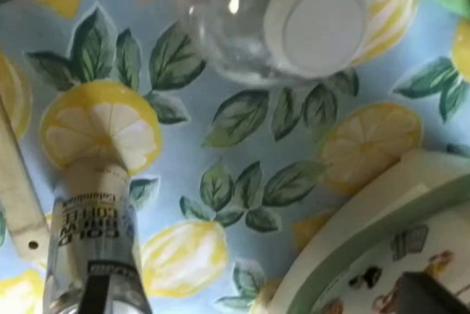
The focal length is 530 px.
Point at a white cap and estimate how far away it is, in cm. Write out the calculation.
Pixel: (317, 11)
Opposite edges: (270, 2), (359, 47)
Size in pixels = √((359 - 270)² + (47 - 2)²) = 100 px
Real size ≈ 2.9 cm
Distance = focal length · real size / size in pixels = 530 · 2.9 / 100 = 15.4 cm
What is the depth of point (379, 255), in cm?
34.7
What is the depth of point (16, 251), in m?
0.404
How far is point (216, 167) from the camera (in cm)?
38.6
